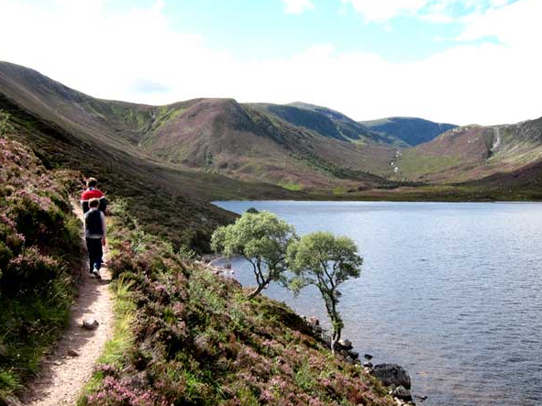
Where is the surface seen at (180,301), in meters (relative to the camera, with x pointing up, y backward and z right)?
(-3.61, -14.43, -3.31)

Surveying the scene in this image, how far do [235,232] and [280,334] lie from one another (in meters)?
22.7

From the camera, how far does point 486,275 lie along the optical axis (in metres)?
64.1

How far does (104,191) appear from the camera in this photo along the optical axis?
66722 millimetres

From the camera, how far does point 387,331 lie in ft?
140

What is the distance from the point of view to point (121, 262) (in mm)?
15373

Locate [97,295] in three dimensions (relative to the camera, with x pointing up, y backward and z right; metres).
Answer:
(-3.04, -12.83, -5.67)

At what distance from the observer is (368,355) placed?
3687 cm

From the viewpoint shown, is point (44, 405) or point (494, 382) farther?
point (494, 382)

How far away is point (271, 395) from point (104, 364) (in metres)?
5.24

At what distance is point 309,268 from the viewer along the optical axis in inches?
1528

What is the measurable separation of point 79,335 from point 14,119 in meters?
81.7

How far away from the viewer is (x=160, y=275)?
53.7 ft

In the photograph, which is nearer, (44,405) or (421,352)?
(44,405)

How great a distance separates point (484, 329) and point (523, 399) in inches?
546

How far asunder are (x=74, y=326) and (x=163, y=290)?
428cm

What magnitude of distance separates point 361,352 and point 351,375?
1352 cm

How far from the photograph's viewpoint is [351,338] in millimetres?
40527

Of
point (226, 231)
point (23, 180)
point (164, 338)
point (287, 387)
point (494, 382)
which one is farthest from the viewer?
point (226, 231)

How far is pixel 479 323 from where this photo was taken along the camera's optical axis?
44242 mm

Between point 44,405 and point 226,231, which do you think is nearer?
point 44,405

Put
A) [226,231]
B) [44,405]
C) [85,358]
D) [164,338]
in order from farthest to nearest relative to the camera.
[226,231]
[164,338]
[85,358]
[44,405]

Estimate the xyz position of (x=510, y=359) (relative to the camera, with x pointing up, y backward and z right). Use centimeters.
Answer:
(-1344, -3543, 2035)
